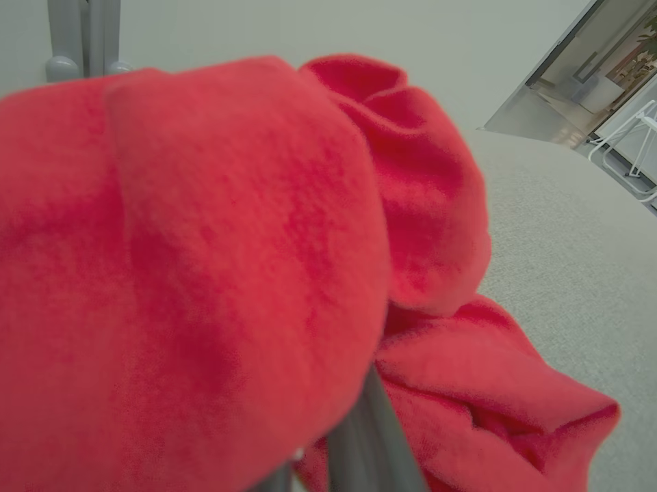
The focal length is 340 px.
real distance the surface at (653, 178) to the surface at (433, 35): 306.1 cm
estimated depth of the surface at (433, 35): 66.6 cm
3D dist the surface at (577, 219) to the surface at (415, 62): 47.3 cm
farthest of the surface at (653, 178) and the surface at (577, 219): the surface at (653, 178)
the surface at (544, 230)–the surface at (126, 50) distance: 55.4 cm
